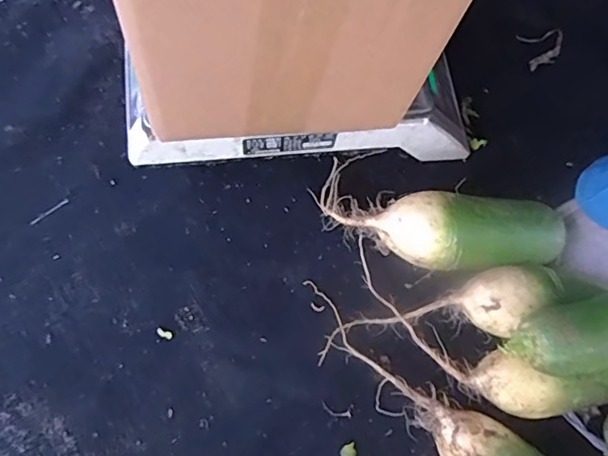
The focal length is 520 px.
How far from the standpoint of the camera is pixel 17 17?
0.535 m

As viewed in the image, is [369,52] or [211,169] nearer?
[369,52]

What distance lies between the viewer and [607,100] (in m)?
0.599

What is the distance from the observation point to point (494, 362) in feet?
1.378

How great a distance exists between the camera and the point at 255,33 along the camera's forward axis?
0.881 ft

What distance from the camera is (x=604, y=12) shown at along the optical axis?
0.622 metres

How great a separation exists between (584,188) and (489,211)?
72mm

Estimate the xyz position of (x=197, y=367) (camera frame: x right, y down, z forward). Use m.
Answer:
(-0.089, 0.116, 0.432)

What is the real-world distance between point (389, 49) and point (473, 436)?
285mm

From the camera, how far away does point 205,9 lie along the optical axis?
9.76 inches

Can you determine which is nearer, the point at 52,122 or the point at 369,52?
the point at 369,52

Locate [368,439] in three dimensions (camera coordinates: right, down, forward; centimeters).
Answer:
(5.3, 17.4, 42.5)

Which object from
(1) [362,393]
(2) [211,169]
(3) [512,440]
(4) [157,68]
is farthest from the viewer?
(2) [211,169]

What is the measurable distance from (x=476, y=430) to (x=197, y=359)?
0.751 feet

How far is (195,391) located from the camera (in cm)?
42.7

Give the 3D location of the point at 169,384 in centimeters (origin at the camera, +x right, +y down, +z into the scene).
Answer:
(-11.1, 12.9, 42.7)

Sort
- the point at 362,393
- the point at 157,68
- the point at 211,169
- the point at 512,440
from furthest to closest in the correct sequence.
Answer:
the point at 211,169 → the point at 362,393 → the point at 512,440 → the point at 157,68

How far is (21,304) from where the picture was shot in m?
0.437

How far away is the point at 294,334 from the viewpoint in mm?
445

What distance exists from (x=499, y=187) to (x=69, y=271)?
18.58 inches

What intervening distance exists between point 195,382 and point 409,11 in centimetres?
32.2

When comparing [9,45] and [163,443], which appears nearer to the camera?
[163,443]

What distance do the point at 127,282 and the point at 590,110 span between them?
0.542 meters
